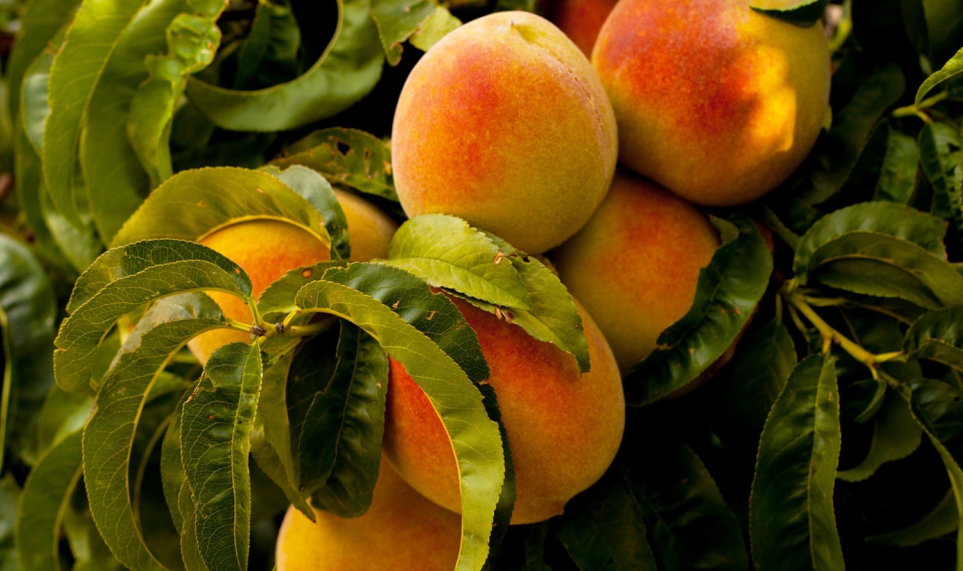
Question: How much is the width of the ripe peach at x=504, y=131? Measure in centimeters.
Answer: 7.5 cm

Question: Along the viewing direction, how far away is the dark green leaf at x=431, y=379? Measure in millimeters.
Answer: 271 mm

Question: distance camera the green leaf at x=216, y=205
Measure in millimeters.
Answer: 335 mm

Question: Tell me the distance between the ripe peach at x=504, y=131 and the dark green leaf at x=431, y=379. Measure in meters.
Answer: 0.084 m

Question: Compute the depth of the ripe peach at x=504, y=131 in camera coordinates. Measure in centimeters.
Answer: 30.4 cm

